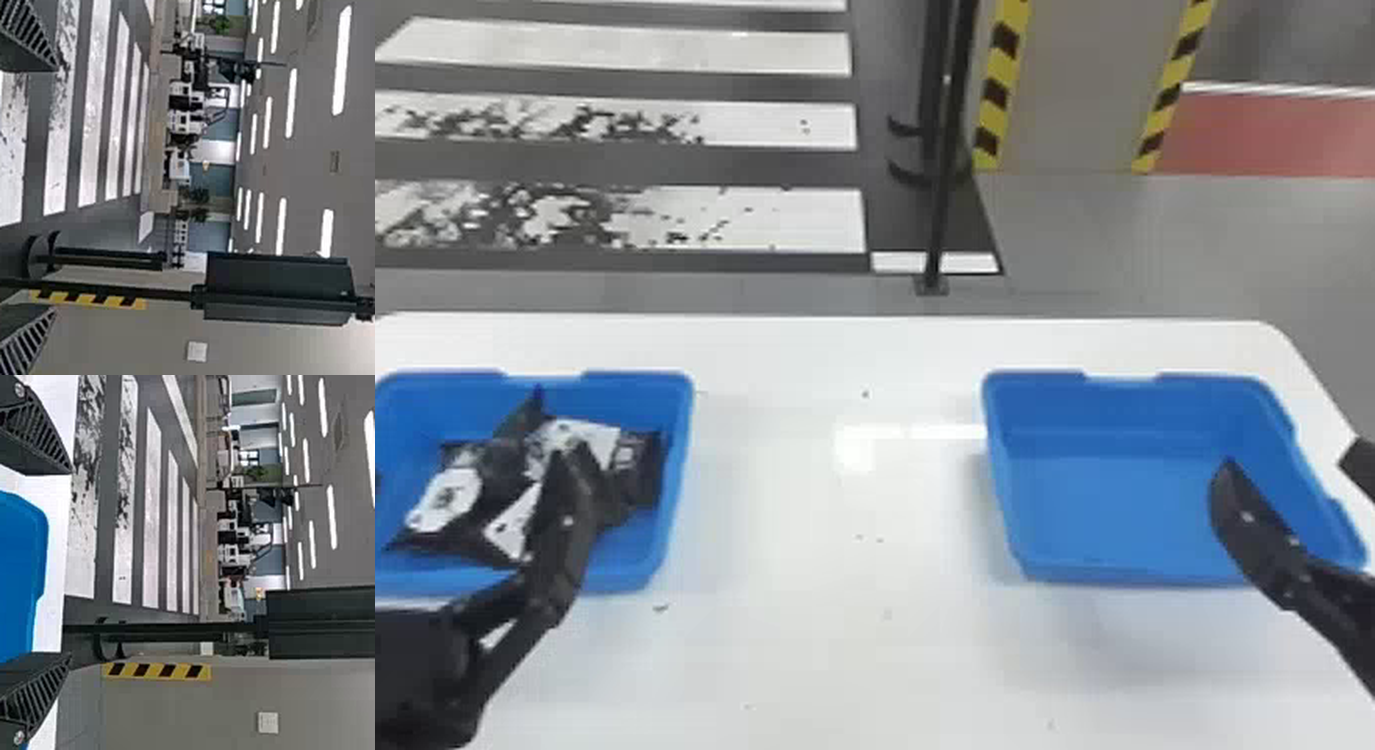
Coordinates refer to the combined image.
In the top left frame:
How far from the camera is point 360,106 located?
3553 millimetres

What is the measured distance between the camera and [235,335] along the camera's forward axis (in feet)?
7.708

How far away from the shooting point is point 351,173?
3.677 m

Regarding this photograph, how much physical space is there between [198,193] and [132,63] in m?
6.762

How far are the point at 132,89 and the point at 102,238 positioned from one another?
224.3 centimetres

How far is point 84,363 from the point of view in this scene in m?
2.389

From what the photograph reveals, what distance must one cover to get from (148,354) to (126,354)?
143 millimetres

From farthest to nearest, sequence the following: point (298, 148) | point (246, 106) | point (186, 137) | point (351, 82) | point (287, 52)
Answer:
point (246, 106) → point (186, 137) → point (287, 52) → point (298, 148) → point (351, 82)

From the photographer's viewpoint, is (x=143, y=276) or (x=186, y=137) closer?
(x=143, y=276)

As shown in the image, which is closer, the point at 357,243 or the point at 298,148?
the point at 357,243

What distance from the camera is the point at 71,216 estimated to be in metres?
3.065

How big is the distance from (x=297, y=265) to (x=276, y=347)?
0.898 metres

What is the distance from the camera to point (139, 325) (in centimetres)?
237.3

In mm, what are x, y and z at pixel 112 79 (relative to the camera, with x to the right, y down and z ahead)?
(-832, -1210, 4066)

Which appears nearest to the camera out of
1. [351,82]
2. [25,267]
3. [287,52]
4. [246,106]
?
[25,267]

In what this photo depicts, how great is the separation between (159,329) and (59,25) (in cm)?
219.1

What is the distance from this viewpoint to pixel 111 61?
3.913 m

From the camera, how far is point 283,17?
7.273 m

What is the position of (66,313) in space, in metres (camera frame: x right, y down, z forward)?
(-0.794, 0.829, 2.381)

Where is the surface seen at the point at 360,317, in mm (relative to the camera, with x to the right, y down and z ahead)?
(787, 591, 1618)

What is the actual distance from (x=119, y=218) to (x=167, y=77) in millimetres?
3328

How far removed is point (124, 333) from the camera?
237.6 centimetres

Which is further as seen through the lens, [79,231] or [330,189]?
[330,189]
